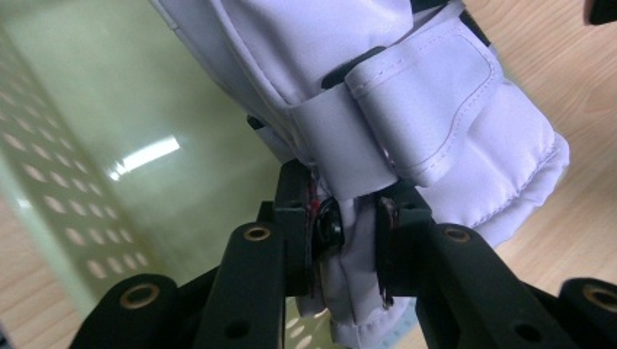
The spot at (424, 306) closer than the spot at (563, 229)? Yes or no? Yes
The green basket floor near (109, 124) and the spot at (562, 128): which is further from the camera? The spot at (562, 128)
How far away does the spot at (194, 13) sit from the point where this was shot? Round it. About 0.08 meters
